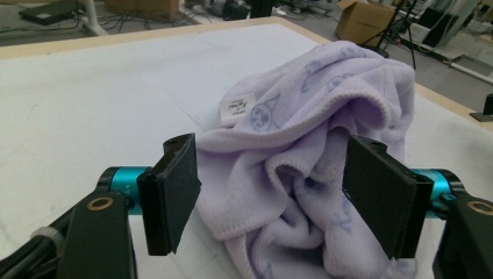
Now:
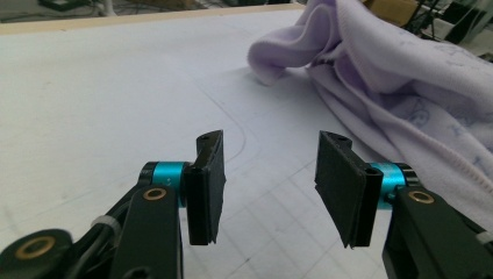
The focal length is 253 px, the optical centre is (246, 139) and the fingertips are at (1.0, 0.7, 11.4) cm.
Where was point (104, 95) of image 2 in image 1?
[87, 115]
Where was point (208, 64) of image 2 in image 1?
[186, 82]
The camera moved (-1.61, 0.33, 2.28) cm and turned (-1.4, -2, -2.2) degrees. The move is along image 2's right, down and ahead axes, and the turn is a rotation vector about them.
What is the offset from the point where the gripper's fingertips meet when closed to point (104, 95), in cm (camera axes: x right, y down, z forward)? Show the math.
Same point in image 1: (87, 115)
Lens distortion: small
Without the rotation = (87, 115) rotated by (1.4, 2, 2.2) degrees = (100, 103)
Parallax in y = 103 - 95 = 8 px, too small to triangulate
Estimated depth ≈ 19.7 cm
Right of the camera = (x - centre x) · depth / focal length = (104 - 246) · 19.7 / 253 = -11.1 cm
Down from the camera = (y - centre y) · depth / focal length = (95 - 139) · 19.7 / 253 = -3.4 cm
Offset = (right, down, depth) - fingertips = (-11.1, -3.4, 19.7) - (1.0, 0.7, 11.4) = (-12.1, -4.1, 8.3) cm
Between the fingers? no
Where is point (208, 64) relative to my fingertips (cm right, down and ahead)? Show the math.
Same point in image 1: (186, 82)
Lens distortion: small
Without the rotation = (186, 82) rotated by (1.4, 2, 2.2) degrees = (197, 74)
Parallax in x = 197 - 208 = -11 px
Pixels from centre = 197 - 246 = -49 px
Depth = (focal length · move right - pixels from centre · move ahead) / parallax = (253 · (-1.61) - (-49) · 2.28) / (-11) = (-407.33 - (-111.72)) / (-11) = -295.61 / (-11) = 26.9 cm
Right of the camera = (x - centre x) · depth / focal length = (208 - 246) · 26.9 / 253 = -4.0 cm
Down from the camera = (y - centre y) · depth / focal length = (64 - 139) · 26.9 / 253 = -8.0 cm
Offset = (right, down, depth) - fingertips = (-4.0, -8.0, 26.9) - (1.0, 0.7, 11.4) = (-5.0, -8.7, 15.5) cm
Between the fingers? no
